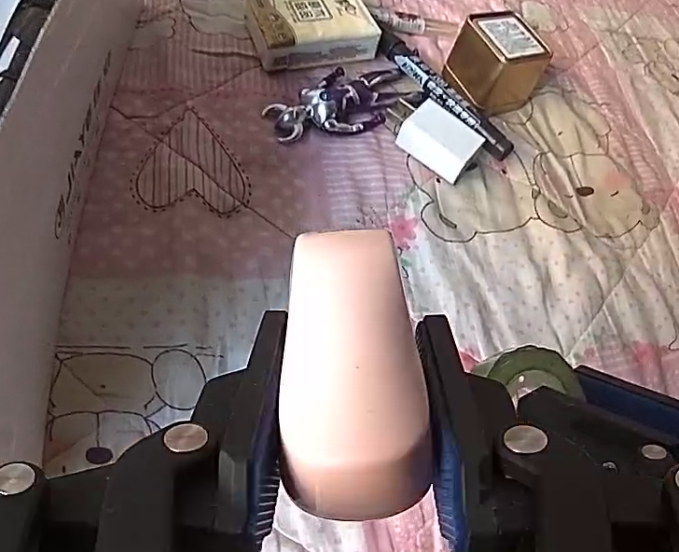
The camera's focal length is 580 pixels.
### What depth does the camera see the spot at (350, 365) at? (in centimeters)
8.9 centimeters or so.

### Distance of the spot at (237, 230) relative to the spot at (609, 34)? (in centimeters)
roughly 39.4 centimeters

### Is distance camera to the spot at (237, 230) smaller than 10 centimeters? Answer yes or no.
no

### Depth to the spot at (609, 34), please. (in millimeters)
I'd say 447 millimeters.

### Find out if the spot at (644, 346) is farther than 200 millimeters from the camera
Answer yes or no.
yes

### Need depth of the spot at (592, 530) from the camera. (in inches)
Depth: 2.5 inches.

